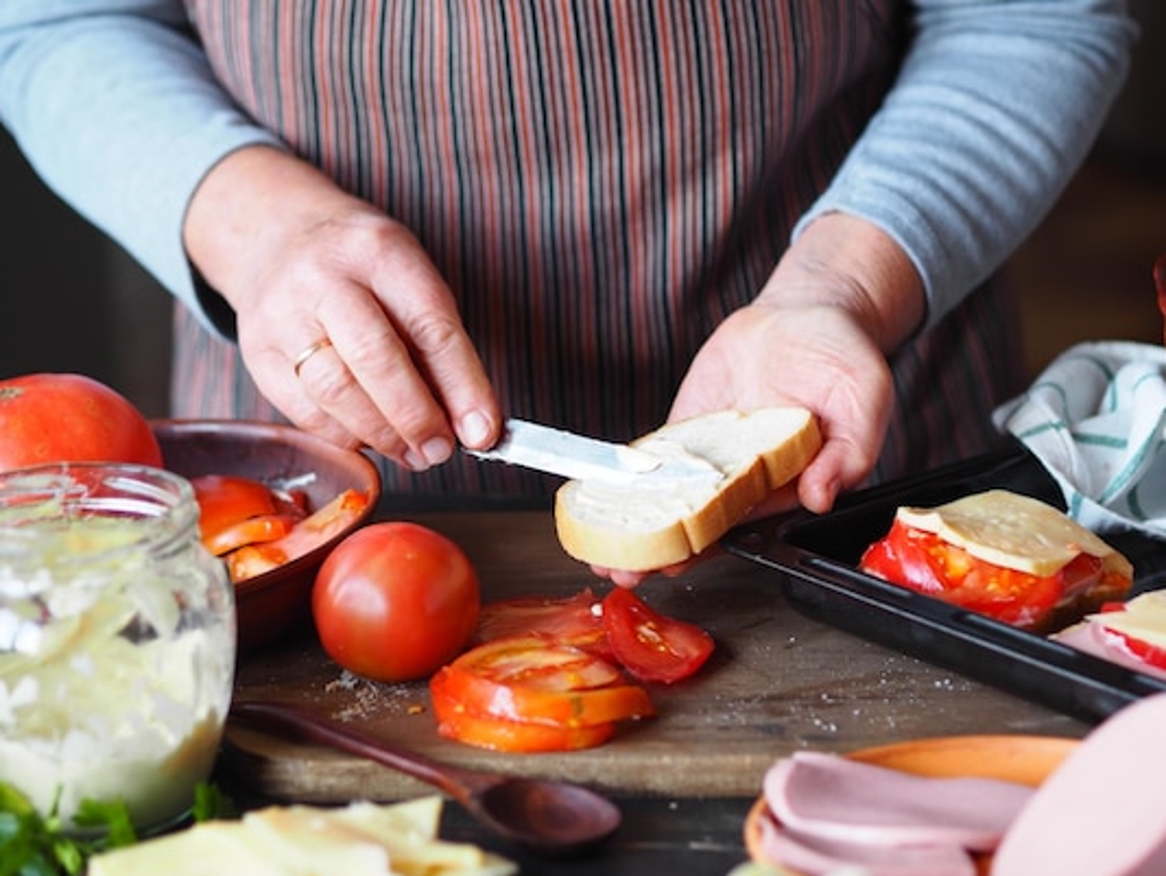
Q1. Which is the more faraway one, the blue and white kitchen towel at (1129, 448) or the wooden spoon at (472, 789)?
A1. The blue and white kitchen towel is farther.

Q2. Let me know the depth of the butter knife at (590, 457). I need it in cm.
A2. About 118.1 centimeters from the camera.

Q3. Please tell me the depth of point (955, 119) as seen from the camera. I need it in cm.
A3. Close to 138.2 centimeters.

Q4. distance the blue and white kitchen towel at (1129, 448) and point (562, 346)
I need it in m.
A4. About 0.326 meters.

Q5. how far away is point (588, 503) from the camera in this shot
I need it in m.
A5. 1.155 meters from the camera.

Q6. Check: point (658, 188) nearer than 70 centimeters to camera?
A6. no

